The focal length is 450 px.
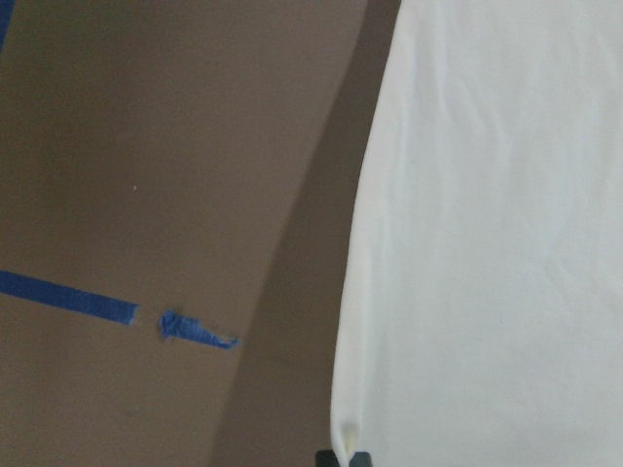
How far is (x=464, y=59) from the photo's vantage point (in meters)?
0.213

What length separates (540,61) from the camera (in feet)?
0.706

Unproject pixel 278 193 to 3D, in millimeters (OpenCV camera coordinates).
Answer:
(-15, -20, 210)

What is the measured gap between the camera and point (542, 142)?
21.5 centimetres

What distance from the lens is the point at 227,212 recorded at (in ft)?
0.684

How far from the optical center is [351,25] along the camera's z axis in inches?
8.28

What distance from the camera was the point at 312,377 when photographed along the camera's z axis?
0.694 feet

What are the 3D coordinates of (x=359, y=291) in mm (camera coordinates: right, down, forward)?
(22, 25, 208)

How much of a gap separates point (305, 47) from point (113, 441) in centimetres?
20.2

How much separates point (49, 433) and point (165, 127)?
149mm

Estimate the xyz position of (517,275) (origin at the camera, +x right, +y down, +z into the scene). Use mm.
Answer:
(98, 19, 215)

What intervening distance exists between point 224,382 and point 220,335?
22 mm

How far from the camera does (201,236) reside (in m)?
0.208

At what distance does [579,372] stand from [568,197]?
84 millimetres

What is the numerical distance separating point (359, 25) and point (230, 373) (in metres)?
0.172

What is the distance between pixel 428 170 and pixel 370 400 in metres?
0.110

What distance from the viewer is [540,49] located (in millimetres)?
215

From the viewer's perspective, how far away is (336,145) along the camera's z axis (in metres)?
0.211
